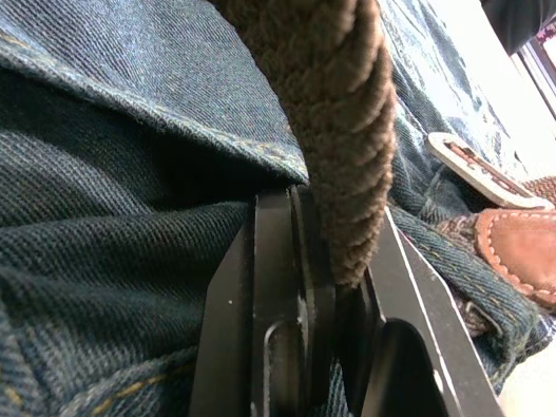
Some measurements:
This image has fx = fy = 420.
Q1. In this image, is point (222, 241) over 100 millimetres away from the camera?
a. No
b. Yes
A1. a

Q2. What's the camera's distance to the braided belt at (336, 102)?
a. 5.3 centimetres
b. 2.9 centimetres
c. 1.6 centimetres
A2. a

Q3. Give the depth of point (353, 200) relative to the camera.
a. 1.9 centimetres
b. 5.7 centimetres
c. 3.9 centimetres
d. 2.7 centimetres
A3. b

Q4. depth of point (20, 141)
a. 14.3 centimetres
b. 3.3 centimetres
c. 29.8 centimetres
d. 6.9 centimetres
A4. d

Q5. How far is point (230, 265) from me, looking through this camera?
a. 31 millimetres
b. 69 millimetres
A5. b

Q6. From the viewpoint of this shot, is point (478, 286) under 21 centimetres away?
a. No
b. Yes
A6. b

